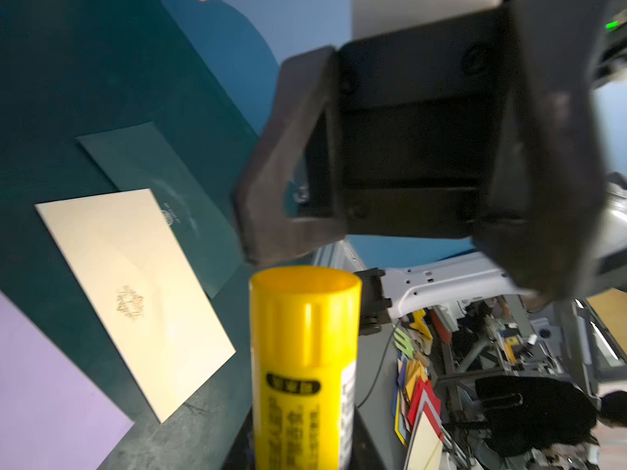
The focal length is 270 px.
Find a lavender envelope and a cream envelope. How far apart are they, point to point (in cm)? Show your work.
Lavender envelope: pixel (11, 408), depth ≈ 18.9 cm
Cream envelope: pixel (113, 236), depth ≈ 28.0 cm
Difference across the image ≈ 11.6 cm
Depth difference = 28.0 - 18.9 = 9.1 cm
Straight-line distance = √(difference across the image² + depth difference²) = √(11.6² + 9.1²) = 14.7 cm
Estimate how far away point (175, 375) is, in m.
0.279
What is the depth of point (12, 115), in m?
0.250
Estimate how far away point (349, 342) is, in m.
0.063
